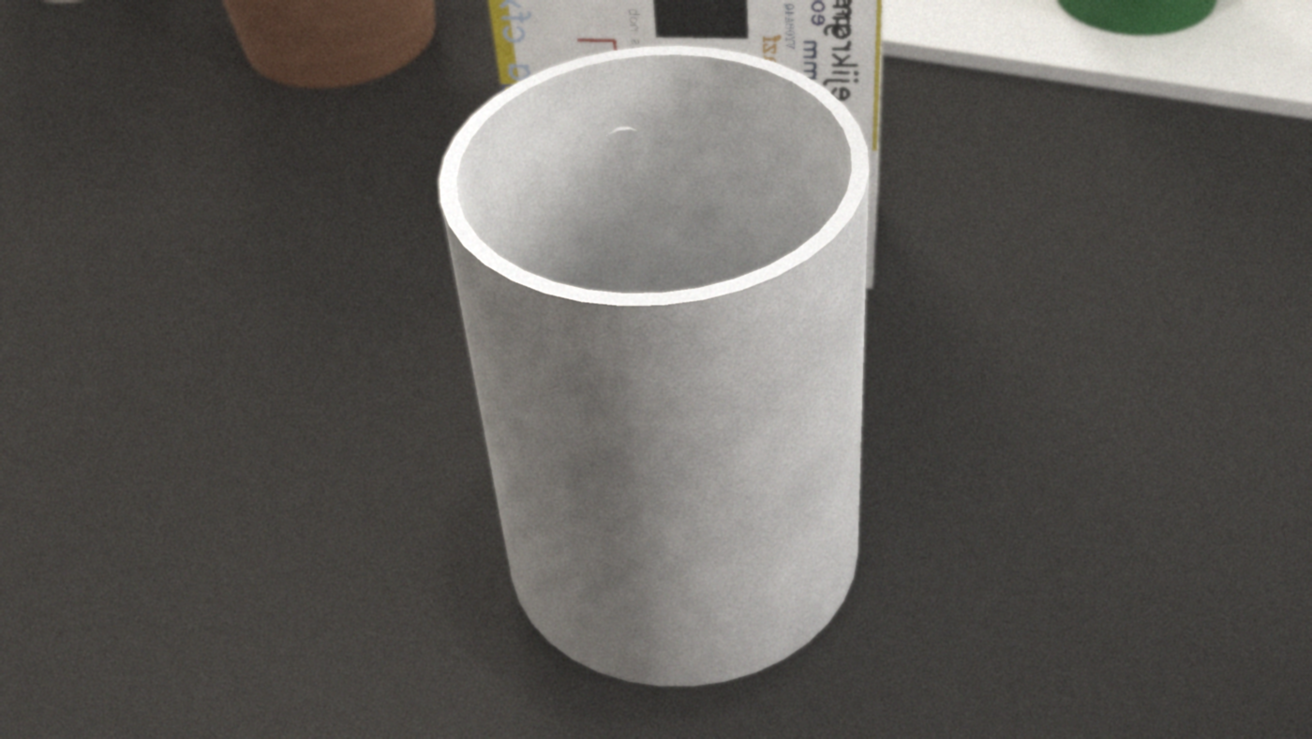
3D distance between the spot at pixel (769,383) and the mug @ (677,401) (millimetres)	17
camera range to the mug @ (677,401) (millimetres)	295
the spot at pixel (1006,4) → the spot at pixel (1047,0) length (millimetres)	13
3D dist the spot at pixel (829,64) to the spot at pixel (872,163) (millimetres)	30
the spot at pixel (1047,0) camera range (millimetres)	525
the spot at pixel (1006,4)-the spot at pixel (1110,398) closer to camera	spot at pixel (1110,398)
